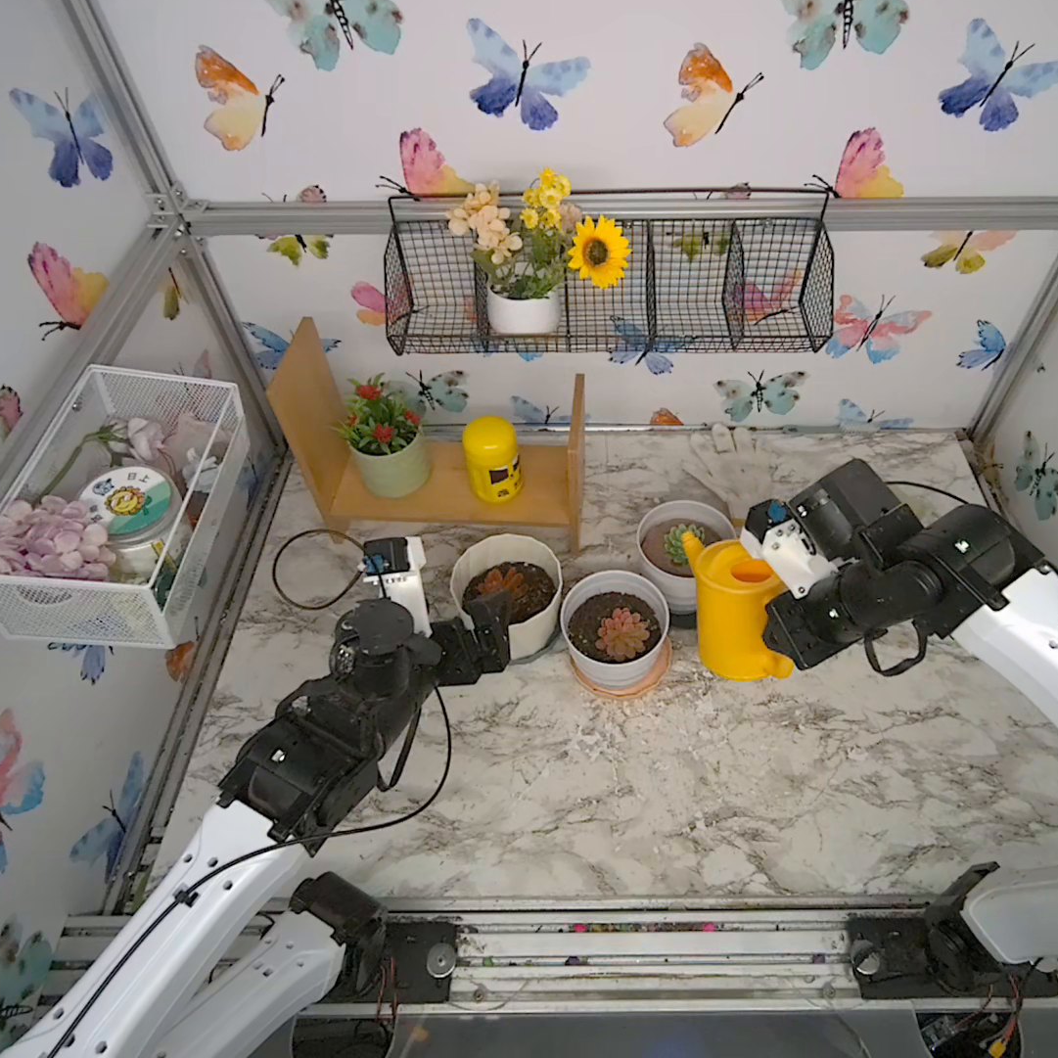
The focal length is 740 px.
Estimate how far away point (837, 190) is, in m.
0.955
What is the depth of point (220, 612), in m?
1.076
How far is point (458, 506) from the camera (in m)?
1.037
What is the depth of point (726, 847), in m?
0.827
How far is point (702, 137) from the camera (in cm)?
90.6
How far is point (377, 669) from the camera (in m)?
0.538
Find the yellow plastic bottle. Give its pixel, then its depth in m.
(492, 453), 0.977 m
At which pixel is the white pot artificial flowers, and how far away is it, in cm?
(524, 253), 87.8 cm
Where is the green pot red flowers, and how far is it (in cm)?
(390, 454), 97.1 cm
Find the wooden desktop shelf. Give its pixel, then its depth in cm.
(313, 416), 98.4 cm
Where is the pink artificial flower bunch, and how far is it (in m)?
(34, 536), 0.595 m
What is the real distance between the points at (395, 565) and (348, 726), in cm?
14.4
